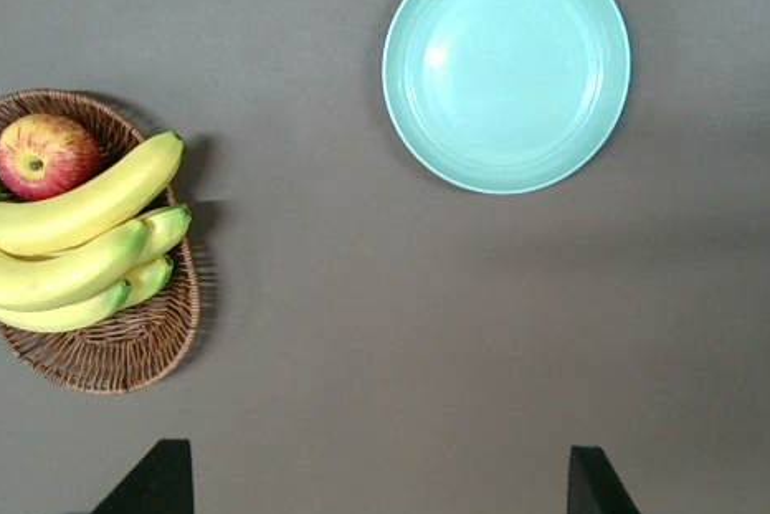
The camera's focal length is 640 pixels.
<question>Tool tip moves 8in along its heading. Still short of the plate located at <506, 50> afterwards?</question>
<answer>yes</answer>
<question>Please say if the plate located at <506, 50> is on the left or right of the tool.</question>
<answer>right</answer>
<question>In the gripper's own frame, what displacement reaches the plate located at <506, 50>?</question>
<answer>3.1in to the right, 7.3in up and 15.1in forward</answer>
